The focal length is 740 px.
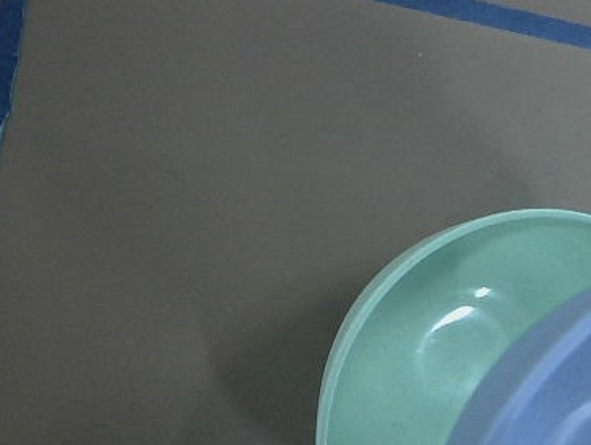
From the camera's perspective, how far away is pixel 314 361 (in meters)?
0.303

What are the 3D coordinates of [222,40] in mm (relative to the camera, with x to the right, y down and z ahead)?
(-28, -70, 286)

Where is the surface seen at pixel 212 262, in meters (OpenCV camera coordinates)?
(-0.032, 0.015, 0.293)

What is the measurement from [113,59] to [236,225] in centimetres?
7.7

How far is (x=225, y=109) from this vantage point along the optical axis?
0.288 metres

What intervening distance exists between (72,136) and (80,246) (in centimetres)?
4.1

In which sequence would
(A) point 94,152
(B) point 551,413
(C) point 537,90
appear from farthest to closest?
(C) point 537,90 > (A) point 94,152 > (B) point 551,413

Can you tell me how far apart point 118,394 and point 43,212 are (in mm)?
74

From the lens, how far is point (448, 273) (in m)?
0.275

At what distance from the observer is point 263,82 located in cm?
28.9

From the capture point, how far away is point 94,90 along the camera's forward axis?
0.282m

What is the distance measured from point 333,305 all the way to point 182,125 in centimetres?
9.3

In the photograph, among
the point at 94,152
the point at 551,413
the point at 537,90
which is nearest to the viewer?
the point at 551,413

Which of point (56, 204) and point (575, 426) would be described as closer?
point (575, 426)

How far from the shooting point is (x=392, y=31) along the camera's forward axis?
0.294 metres

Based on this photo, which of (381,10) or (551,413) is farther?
(381,10)

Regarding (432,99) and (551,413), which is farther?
(432,99)

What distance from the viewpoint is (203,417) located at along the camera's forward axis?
11.74 inches

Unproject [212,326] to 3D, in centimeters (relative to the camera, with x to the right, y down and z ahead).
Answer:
(-3.2, 4.0, 29.5)

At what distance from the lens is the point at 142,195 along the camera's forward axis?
0.942 ft

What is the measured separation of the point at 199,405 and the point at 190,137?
10.5 centimetres

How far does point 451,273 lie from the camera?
275 mm

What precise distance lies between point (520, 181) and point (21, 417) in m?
0.217
